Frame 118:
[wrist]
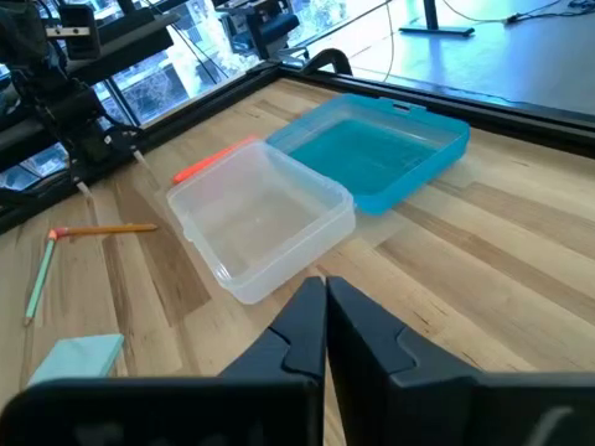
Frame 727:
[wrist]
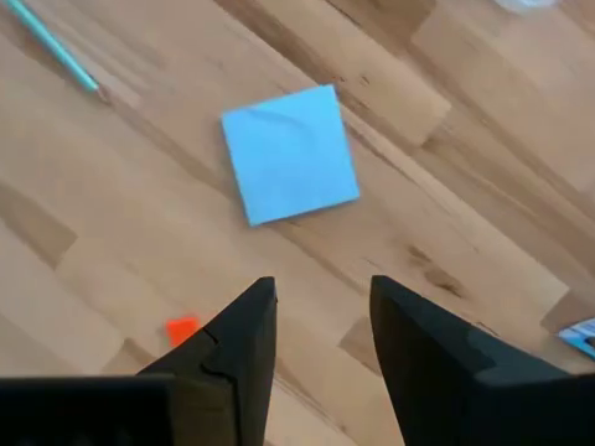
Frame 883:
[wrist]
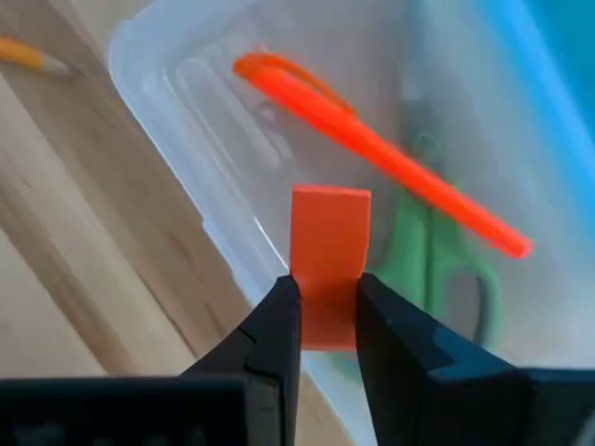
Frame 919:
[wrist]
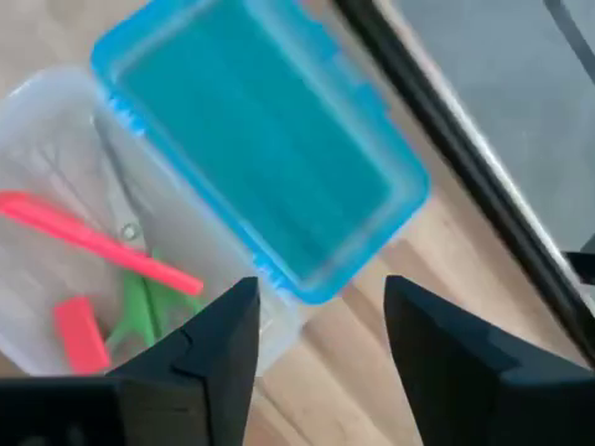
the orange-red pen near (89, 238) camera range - 24.6 cm
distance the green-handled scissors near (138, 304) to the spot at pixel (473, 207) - 27.5 cm
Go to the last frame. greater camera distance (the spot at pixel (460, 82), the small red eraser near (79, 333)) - the spot at pixel (460, 82)
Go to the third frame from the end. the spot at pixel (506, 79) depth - 26.7 cm
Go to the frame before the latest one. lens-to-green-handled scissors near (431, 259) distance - 17.5 cm
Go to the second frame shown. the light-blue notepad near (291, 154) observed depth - 26.6 cm
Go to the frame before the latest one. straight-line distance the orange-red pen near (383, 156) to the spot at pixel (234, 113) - 6.5 cm
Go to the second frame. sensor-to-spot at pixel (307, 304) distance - 28.0 cm
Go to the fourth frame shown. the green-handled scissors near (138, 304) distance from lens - 25.5 cm
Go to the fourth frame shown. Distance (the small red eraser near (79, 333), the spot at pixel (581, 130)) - 171.2 cm
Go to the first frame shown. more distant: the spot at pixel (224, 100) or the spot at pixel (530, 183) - the spot at pixel (224, 100)
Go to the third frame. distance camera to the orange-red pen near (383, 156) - 16.3 cm
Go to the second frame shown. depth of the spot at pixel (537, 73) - 26.6 cm
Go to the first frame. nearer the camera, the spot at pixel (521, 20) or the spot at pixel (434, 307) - the spot at pixel (434, 307)
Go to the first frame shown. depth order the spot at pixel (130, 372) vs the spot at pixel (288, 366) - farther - the spot at pixel (130, 372)
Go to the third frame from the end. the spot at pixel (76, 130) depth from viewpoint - 26.8 cm
